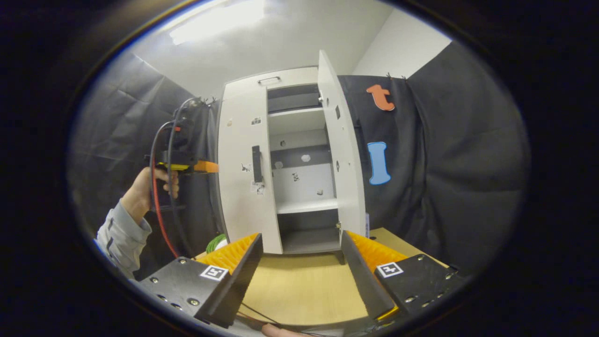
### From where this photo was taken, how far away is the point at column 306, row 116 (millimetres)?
675 mm

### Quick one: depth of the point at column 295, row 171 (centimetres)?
89.7 cm

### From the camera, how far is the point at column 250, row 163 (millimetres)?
580 mm

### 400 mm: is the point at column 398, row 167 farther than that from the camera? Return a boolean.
true

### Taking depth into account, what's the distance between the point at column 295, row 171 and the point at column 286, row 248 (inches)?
19.7 in

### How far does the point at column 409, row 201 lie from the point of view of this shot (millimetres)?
869 mm

